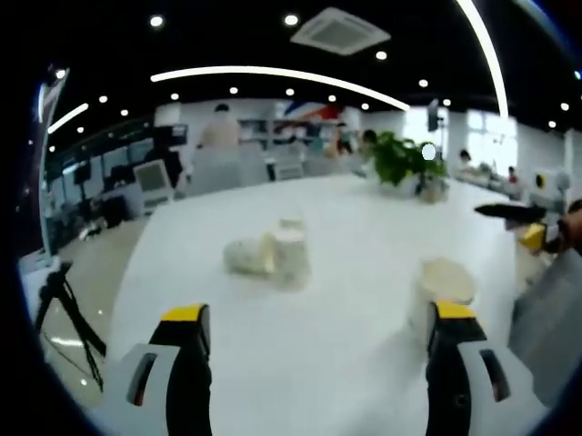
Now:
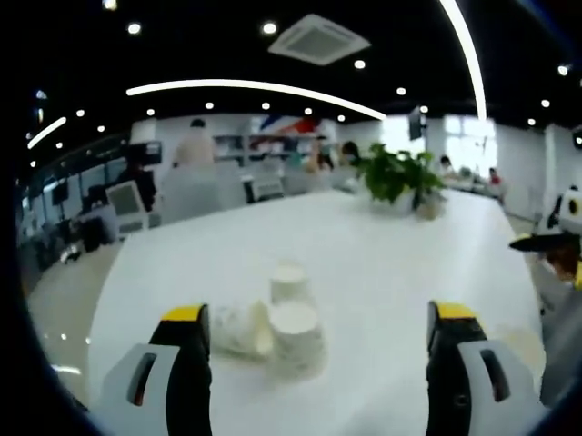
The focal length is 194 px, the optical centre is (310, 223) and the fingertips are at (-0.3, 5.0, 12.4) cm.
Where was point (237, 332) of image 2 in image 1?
[250, 251]
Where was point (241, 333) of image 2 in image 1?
[252, 252]
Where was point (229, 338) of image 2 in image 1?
[243, 254]
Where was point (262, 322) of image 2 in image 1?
[268, 250]
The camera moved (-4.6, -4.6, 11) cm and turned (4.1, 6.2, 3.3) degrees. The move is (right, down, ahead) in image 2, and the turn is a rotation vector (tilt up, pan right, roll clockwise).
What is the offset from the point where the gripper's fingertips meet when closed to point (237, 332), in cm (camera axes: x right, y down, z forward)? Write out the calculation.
Same point in image 1: (250, 251)
Lens distortion: too large to triangulate
Depth ≈ 18.2 cm
Right of the camera ≈ -8.2 cm
Down from the camera ≈ 12.4 cm
Offset = (right, down, depth) - fingertips = (-8.2, 12.4, 18.2) - (-0.3, 5.0, 12.4) = (-7.9, 7.4, 5.8) cm
Would closing now pinch that exact spot? no
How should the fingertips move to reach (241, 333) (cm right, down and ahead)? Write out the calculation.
Same point in image 1: (252, 252)
Lens distortion: too large to triangulate
Depth ≈ 18.3 cm
Right of the camera ≈ -7.8 cm
Down from the camera ≈ 12.5 cm
Offset = (right, down, depth) - fingertips = (-7.8, 12.5, 18.3) - (-0.3, 5.0, 12.4) = (-7.5, 7.5, 5.9) cm
Would closing now pinch that exact spot? no
